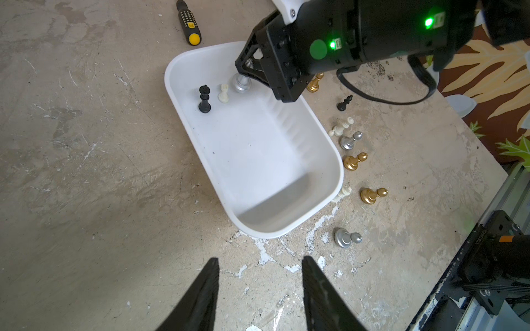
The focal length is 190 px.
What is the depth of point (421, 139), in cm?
40.7
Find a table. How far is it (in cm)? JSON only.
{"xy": [86, 143], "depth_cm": 23.3}
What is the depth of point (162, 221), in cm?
22.5
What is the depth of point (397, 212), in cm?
32.2
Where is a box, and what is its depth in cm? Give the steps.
Pixel: (341, 172)
Endpoints: (209, 46), (303, 221)
Size in pixels = √((303 − 209)² + (221 − 46)²) = 199 px
True size ≈ 24.4 cm
Distance = focal length × true size / size in pixels = 190 × 24.4 / 199 = 23.3 cm
